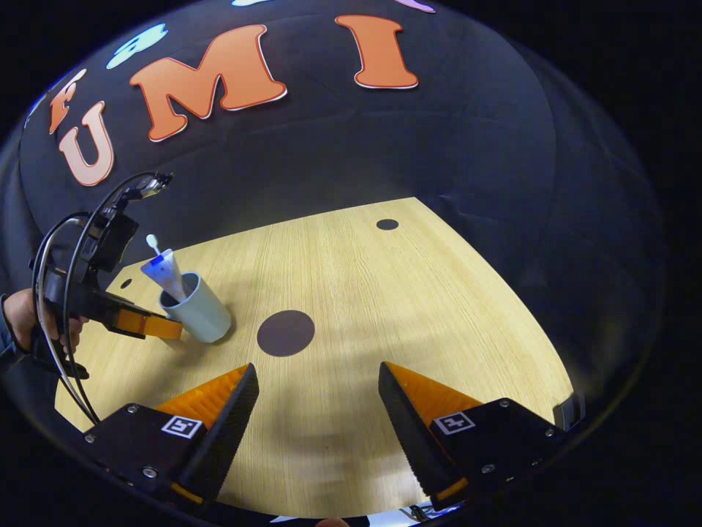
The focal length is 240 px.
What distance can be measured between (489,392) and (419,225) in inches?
16.44

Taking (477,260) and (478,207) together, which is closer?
(477,260)

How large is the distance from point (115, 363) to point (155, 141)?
622mm

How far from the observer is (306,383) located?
257mm

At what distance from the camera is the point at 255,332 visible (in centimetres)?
33.5

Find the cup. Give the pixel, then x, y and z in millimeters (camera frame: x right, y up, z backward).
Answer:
(202, 313), at (-194, -73, -268)

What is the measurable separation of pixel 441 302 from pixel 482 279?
0.100 m

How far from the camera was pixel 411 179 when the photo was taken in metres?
0.606

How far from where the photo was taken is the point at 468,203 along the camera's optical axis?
0.635 m

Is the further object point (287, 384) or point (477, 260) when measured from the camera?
point (477, 260)

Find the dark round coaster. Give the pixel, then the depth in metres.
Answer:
(285, 333), 0.328 metres

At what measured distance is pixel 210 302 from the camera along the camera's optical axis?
0.281 meters

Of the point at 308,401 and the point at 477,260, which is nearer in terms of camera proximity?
the point at 308,401

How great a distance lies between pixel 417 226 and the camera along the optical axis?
0.533 m

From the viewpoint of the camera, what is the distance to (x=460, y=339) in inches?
11.18

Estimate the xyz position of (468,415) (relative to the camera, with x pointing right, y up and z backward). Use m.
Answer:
(0.053, -0.066, -0.071)

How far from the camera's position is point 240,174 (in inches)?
20.79

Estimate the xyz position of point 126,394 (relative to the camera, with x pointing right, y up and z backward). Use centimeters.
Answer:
(-38.6, -25.9, -21.7)

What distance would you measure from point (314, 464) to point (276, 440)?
0.057m
